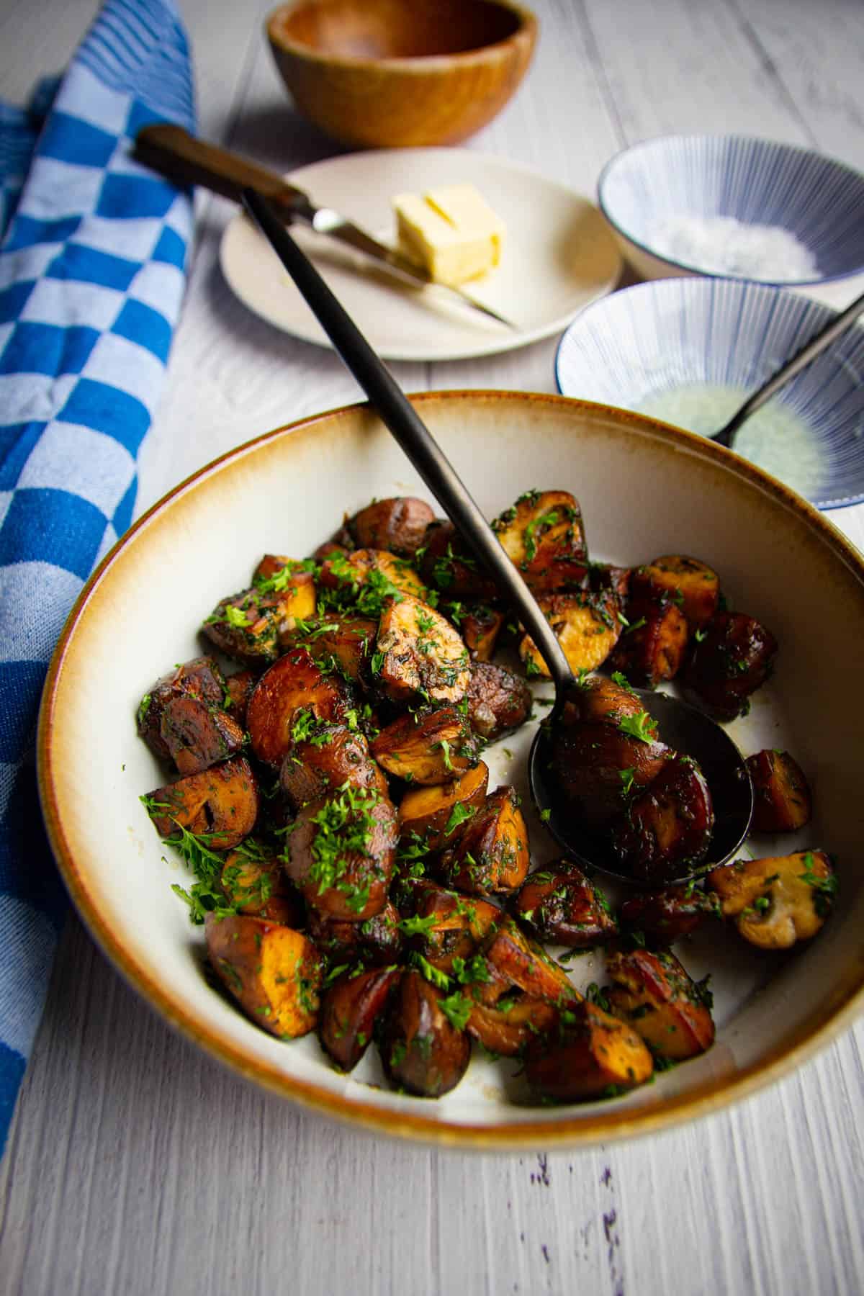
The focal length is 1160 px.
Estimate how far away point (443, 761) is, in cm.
28.6
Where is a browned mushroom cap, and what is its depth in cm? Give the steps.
Pixel: (343, 853)
Opposite edges: (337, 916), (351, 787)
Span in the image = √((351 - 337)² + (916 - 787)²) = 130 px
Real span ≈ 3.0 cm
Depth = focal length × real span / span in the image = 1160 × 3.0 / 130 = 26.8 cm
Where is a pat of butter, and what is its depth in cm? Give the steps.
Pixel: (450, 232)
Opposite edges: (393, 200), (497, 261)
Span in the image = √((497 - 393)² + (261 - 200)²) = 121 px
Real span ≈ 4.7 cm
Depth = focal length × real span / span in the image = 1160 × 4.7 / 121 = 45.1 cm
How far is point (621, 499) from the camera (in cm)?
36.1
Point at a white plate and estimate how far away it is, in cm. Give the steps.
Pixel: (426, 320)
Opposite edges: (220, 258), (617, 254)
Span in the image = √((617 - 220)² + (258 - 254)²) = 397 px
Real span ≈ 16.2 cm
Depth = focal length × real span / span in the image = 1160 × 16.2 / 397 = 47.3 cm
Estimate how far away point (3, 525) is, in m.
0.362
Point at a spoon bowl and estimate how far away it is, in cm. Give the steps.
Pixel: (679, 738)
Opposite edges: (539, 810), (749, 774)
Span in the image = √((749 - 539)² + (810 - 774)²) = 213 px
Real span ≈ 5.7 cm
Depth = focal length × real span / span in the image = 1160 × 5.7 / 213 = 31.0 cm
